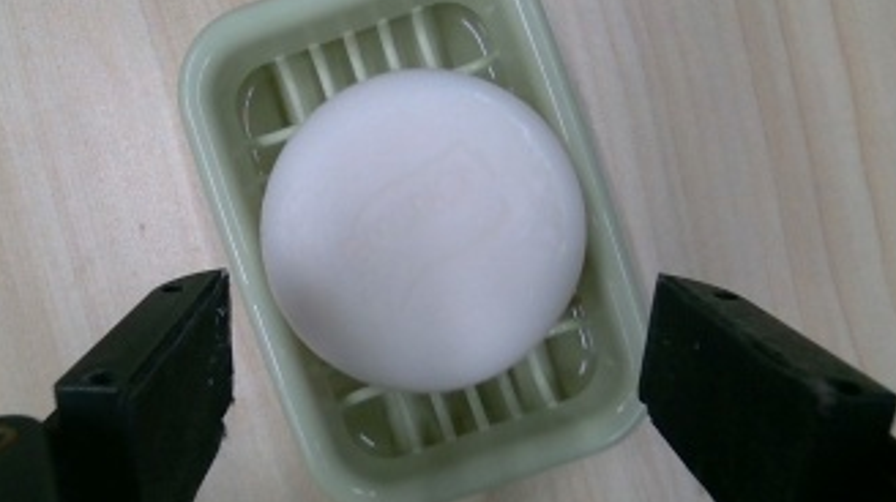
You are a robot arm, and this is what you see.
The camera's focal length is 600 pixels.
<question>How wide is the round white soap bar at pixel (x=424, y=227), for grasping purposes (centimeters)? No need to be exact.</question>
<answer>6 centimeters</answer>
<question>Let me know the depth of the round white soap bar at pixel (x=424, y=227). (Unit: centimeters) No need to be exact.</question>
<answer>11 centimeters</answer>
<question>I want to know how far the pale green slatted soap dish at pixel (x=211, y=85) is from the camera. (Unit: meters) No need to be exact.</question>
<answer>0.13 meters</answer>
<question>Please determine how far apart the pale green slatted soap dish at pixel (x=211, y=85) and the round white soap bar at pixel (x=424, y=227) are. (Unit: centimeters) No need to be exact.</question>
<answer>6 centimeters</answer>
